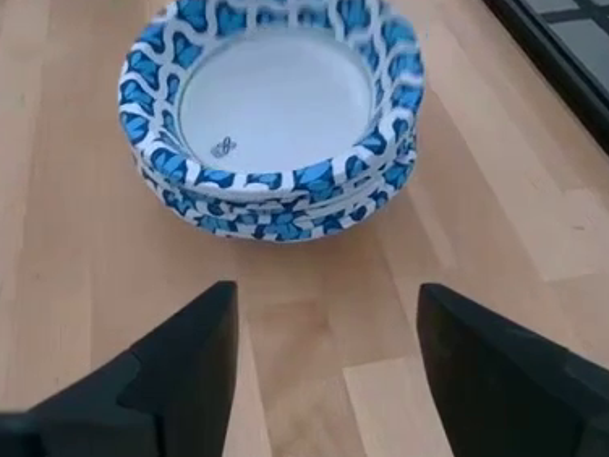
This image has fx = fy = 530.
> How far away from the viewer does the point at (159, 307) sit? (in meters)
0.320 m
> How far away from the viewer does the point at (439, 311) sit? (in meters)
0.094 m
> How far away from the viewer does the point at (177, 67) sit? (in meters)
0.360 m
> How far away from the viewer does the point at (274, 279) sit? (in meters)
0.336 m
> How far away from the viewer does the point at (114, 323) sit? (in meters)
0.311 m
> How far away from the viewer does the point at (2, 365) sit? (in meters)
0.292 m
